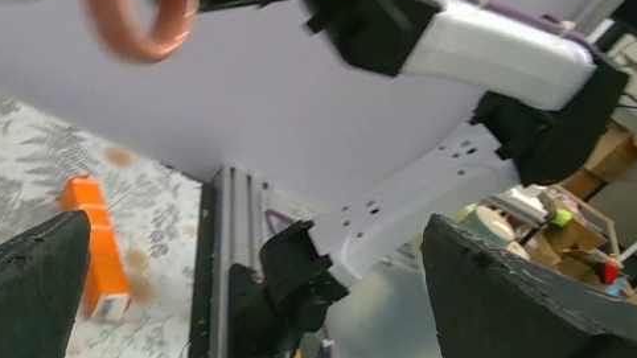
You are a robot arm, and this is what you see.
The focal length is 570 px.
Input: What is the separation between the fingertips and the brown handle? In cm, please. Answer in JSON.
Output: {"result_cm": 5.9}
